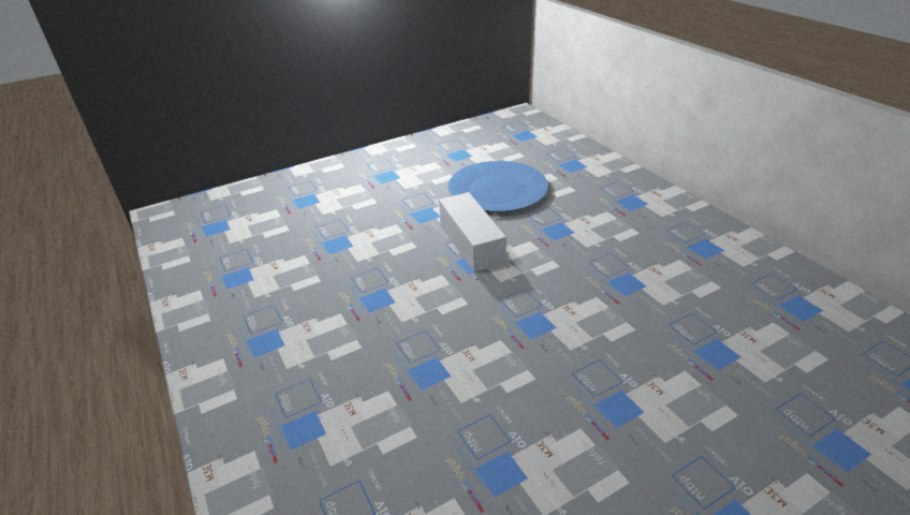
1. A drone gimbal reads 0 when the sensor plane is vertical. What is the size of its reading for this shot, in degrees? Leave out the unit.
37
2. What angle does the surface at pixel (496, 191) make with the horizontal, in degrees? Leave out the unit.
0
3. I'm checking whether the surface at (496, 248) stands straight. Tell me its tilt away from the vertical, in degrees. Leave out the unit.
0
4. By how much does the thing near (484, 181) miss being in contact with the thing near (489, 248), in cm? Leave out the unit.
1.4
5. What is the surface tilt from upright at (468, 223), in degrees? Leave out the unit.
90
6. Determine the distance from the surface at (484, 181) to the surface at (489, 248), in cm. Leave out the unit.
31.0
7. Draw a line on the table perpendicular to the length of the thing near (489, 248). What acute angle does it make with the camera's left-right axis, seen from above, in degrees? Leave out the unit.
20
